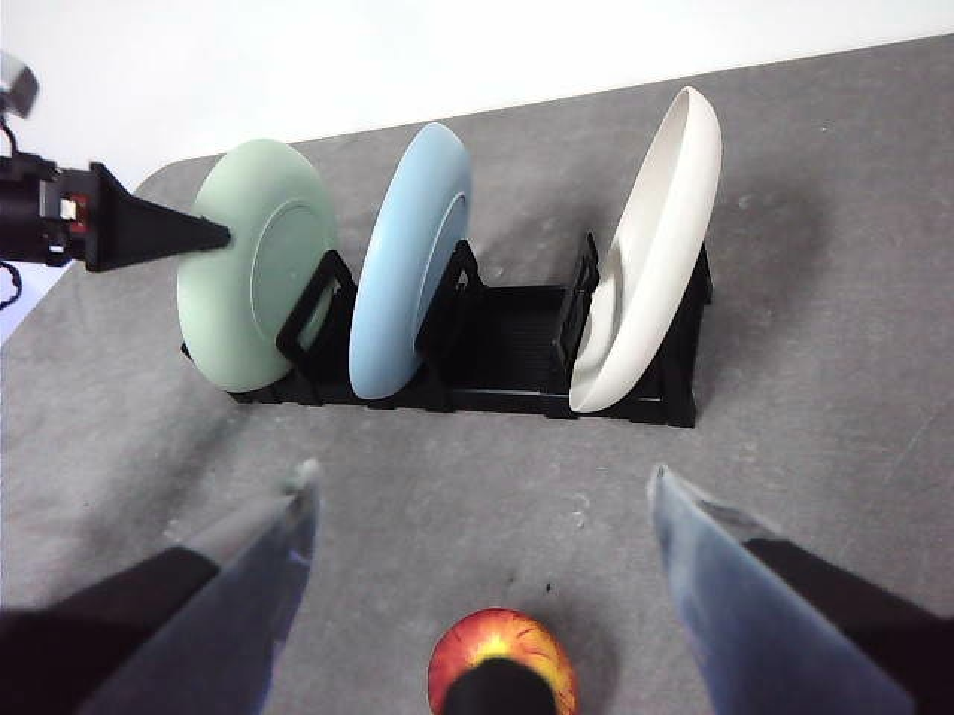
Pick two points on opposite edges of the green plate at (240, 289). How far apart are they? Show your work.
Actual size ≈ 18.3 cm
Opposite edges: (207, 378), (293, 151)
Size in the image = √((293 − 207)² + (378 − 151)²) = 243 px
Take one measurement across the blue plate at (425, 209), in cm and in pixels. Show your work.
Actual size ≈ 18.2 cm
Opposite edges: (362, 396), (453, 134)
Size in the image = √((453 − 362)² + (396 − 134)²) = 277 px
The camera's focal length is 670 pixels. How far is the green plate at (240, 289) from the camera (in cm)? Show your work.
Depth = focal length × actual size ÷ size in the image = 670 × 18.3 ÷ 243 = 50.5 cm
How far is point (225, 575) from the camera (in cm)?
9.2
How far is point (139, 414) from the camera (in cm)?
65.4
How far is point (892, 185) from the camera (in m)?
0.500
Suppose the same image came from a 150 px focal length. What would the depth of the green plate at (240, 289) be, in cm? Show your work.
Depth = focal length × actual size ÷ size in the image = 150 × 18.3 ÷ 243 = 11.3 cm
